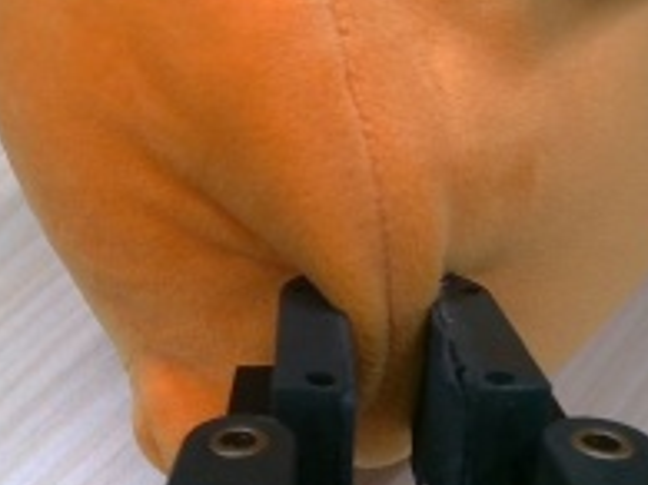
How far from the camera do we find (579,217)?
0.11 meters

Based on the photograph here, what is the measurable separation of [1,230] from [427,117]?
14.4 centimetres

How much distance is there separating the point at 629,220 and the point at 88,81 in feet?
0.31

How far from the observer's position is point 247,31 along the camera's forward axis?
3.85 inches

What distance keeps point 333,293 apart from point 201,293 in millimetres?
22

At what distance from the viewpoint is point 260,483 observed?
0.210ft

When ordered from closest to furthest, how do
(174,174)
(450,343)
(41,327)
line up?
(450,343)
(174,174)
(41,327)

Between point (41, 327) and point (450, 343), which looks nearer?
point (450, 343)

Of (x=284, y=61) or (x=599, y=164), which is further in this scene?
(x=599, y=164)

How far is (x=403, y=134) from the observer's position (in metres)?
0.10

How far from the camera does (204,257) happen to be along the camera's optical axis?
10.0cm

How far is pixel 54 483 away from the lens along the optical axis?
156 millimetres

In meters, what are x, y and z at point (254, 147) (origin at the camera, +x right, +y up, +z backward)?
(-0.010, 0.013, -0.102)

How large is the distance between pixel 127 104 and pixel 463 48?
5.0cm

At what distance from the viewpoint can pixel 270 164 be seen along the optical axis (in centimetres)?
9.9

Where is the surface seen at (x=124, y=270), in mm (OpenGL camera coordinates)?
(-33, -5, -118)

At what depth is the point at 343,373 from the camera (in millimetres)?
78

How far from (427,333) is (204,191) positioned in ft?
0.12

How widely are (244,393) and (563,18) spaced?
73 mm

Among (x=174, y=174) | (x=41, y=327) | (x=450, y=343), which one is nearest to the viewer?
(x=450, y=343)

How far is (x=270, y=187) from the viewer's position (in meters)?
0.09

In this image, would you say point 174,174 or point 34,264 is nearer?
point 174,174

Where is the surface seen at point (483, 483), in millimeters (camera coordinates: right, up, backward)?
(17, -26, -77)
